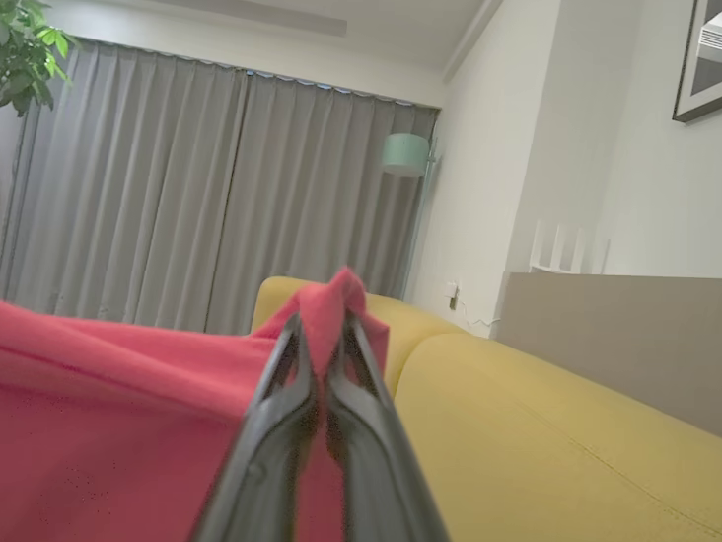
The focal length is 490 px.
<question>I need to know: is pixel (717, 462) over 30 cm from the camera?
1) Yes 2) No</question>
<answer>1)</answer>
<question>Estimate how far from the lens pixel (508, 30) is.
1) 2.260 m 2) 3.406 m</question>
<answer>1)</answer>
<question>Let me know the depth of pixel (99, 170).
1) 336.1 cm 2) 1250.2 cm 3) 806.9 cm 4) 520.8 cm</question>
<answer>1)</answer>
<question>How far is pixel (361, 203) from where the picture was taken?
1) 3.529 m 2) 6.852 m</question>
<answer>1)</answer>
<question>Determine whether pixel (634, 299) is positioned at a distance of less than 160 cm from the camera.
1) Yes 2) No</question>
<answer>1)</answer>
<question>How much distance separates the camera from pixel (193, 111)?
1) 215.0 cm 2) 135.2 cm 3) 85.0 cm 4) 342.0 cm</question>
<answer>4)</answer>
